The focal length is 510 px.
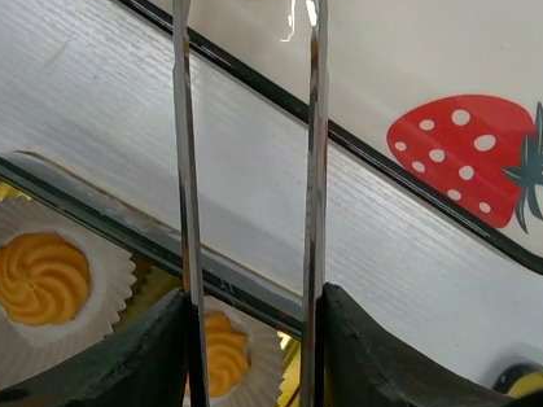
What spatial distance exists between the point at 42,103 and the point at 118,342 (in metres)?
0.153

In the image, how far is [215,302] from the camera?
0.749 feet

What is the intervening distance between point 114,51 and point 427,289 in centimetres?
17.7

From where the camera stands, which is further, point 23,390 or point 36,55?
point 36,55

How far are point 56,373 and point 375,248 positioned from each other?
0.576ft

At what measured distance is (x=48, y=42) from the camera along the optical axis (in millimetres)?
215

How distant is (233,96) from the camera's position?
22.4 cm

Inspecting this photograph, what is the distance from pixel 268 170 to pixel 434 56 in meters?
0.088

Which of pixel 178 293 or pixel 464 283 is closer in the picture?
pixel 178 293

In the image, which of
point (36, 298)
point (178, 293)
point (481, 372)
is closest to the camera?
point (178, 293)

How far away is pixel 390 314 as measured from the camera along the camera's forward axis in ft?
0.801

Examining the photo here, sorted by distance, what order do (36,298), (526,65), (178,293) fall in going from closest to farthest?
(178,293) < (36,298) < (526,65)

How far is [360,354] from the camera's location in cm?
9.1

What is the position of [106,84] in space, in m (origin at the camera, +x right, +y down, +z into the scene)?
(-0.069, -0.050, 0.219)

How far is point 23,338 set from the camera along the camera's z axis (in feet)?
0.724

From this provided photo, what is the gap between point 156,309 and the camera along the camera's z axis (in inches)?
4.80

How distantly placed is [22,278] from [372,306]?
15.5 centimetres

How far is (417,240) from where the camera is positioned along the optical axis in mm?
239

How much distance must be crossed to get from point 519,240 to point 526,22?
0.096 m

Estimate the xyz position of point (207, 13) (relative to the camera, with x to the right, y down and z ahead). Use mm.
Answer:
(-26, -78, 215)

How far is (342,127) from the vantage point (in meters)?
0.226

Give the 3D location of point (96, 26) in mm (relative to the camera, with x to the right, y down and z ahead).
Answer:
(-72, -73, 215)

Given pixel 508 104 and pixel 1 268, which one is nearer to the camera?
pixel 1 268
